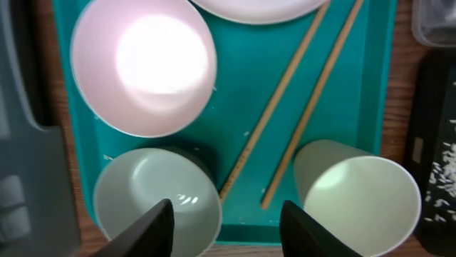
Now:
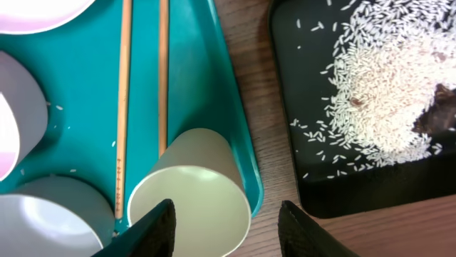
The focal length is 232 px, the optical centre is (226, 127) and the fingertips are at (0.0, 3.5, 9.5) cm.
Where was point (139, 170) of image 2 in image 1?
[259, 165]
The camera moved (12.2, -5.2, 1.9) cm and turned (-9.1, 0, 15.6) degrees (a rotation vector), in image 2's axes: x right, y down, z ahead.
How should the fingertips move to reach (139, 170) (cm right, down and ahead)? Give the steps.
Same point in image 1: (259, 165)
Lens distortion: small
Corrected for the turn = (259, 165) rotated by (9.1, 0, -15.6) degrees = (263, 118)
Shift in x = 263 − 139 = 124 px
Pixels from centre = 263 − 226 = 37 px
Depth = (focal length × move right − pixels from centre × move ahead) ÷ shift = (232 × 12.2 − 37 × 1.9) ÷ 124 = (2830.4 − 70.3) ÷ 124 = 2760.1 ÷ 124 = 22.3 cm
Right of the camera = (x − centre x) × depth ÷ focal length = (139 − 226) × 22.3 ÷ 232 = -8.4 cm
Down from the camera = (y − centre y) × depth ÷ focal length = (170 − 127) × 22.3 ÷ 232 = 4.1 cm
Offset = (right, down, depth) − fingertips = (-8.4, 4.1, 22.3) − (0.0, 3.5, 9.5) = (-8.4, 0.6, 12.8) cm
Between the fingers? no
